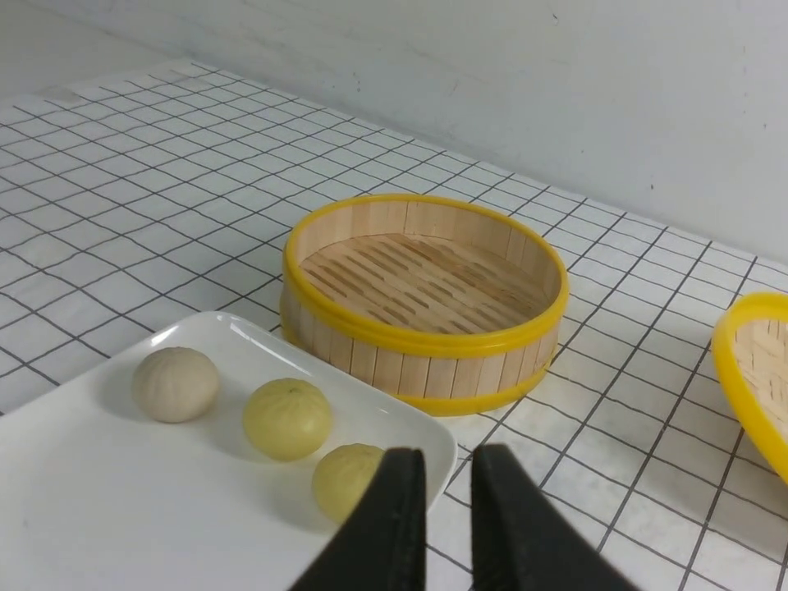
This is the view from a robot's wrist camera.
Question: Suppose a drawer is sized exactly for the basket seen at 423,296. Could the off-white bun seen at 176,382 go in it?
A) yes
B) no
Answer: A)

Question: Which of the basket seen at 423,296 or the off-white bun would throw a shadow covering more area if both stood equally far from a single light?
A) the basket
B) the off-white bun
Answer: A)

